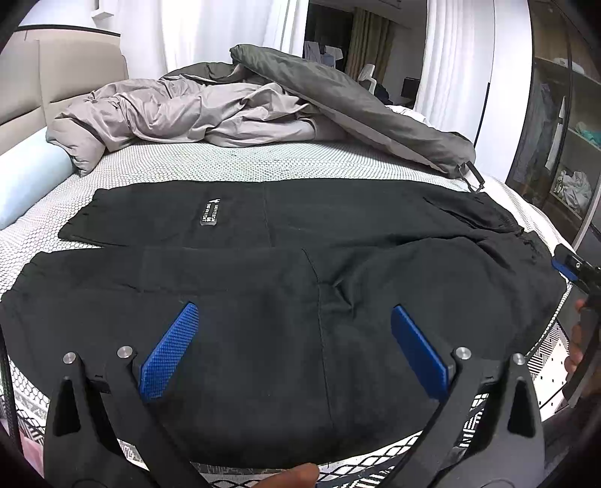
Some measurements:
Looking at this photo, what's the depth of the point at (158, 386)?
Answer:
62 millimeters.
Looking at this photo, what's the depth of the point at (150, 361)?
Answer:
64 millimeters.
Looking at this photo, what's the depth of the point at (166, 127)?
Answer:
566 millimeters.
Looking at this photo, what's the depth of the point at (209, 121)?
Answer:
579 millimeters.
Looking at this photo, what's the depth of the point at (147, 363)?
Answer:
62 millimeters.
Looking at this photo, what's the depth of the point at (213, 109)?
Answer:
567 millimeters.
